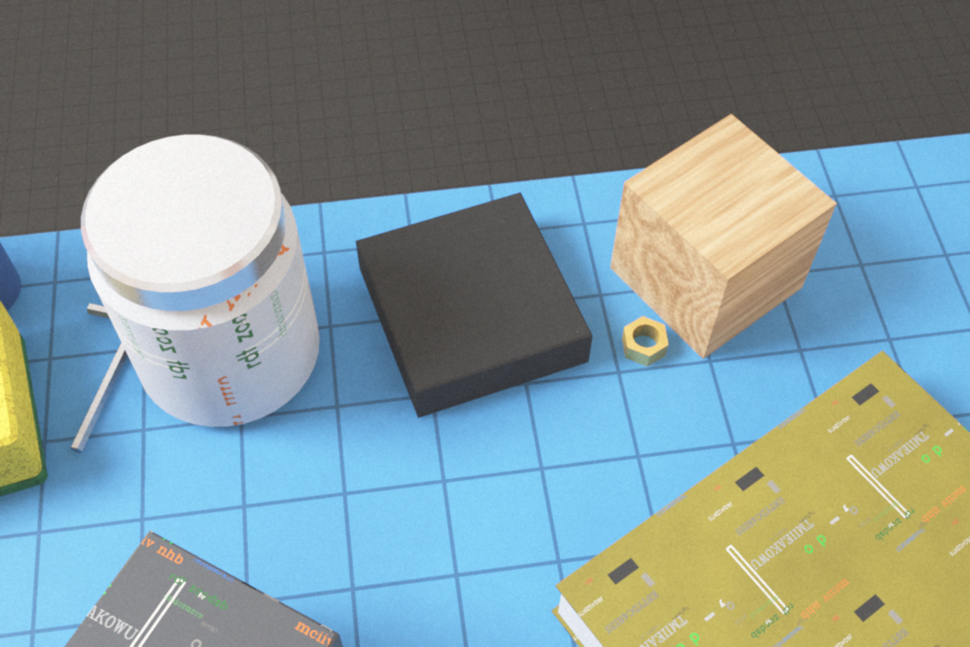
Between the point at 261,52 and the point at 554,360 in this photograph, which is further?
the point at 261,52

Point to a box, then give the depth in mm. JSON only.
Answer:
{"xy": [472, 304], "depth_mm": 456}

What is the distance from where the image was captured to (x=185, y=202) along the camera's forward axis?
1.277ft

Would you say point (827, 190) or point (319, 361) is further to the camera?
point (827, 190)

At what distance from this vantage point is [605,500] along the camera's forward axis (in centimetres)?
43.5

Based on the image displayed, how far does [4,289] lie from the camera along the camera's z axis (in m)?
0.470

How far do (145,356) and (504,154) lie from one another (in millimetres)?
1225

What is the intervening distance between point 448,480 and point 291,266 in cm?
10.1

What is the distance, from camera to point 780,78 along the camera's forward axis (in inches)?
66.15

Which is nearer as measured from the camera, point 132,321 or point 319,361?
point 132,321

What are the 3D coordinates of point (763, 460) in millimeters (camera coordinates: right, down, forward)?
(98, 48, 416)

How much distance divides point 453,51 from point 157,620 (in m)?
1.455

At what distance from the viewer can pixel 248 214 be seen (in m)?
0.387

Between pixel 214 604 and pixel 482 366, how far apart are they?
0.479 feet

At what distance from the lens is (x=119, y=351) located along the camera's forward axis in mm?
463

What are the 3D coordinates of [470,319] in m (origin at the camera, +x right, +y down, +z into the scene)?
(-0.006, -0.002, 0.452)

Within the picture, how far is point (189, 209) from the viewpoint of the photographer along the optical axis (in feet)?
1.272

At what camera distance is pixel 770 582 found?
0.392 metres

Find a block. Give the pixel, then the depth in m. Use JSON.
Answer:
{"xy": [718, 233], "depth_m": 0.431}
